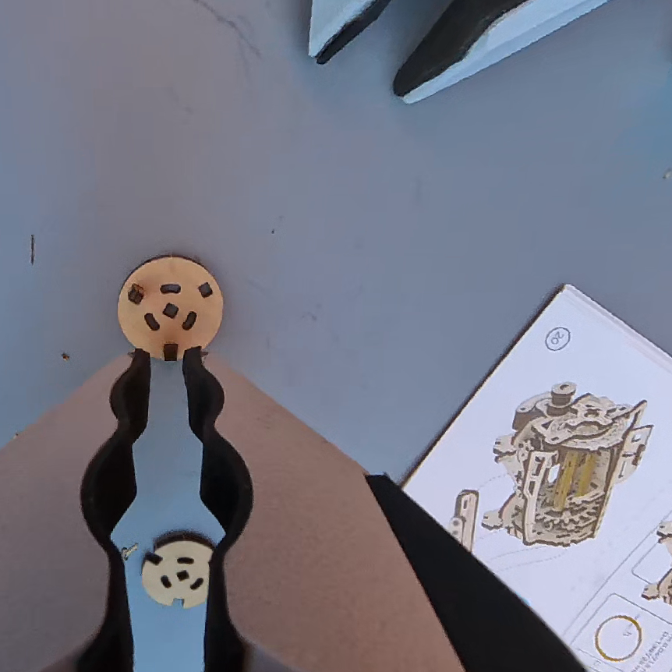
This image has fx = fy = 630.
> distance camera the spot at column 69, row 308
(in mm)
About 146 mm.
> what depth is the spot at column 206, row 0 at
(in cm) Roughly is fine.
About 14 cm.
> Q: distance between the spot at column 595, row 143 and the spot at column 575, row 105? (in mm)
About 11 mm.
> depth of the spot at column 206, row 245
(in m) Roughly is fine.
About 0.15 m.
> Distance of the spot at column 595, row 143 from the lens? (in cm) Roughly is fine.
About 17 cm.
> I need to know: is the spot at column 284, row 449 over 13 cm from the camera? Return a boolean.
False
